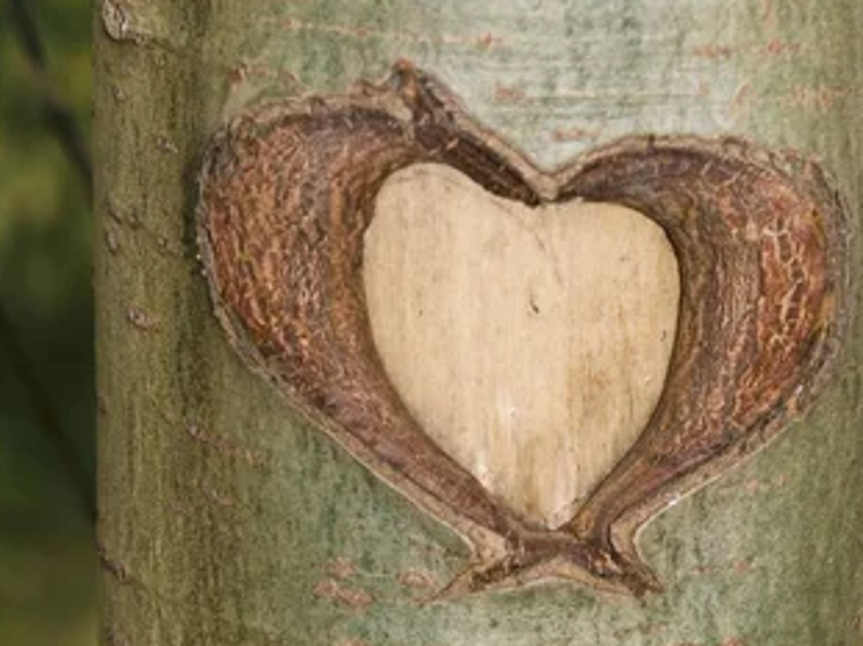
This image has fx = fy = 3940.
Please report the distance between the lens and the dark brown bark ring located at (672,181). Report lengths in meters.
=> 0.861
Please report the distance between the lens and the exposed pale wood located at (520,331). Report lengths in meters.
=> 0.874
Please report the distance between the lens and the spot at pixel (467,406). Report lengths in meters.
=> 0.881
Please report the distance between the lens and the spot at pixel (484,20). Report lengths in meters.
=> 0.853
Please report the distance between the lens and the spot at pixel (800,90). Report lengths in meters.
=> 0.874
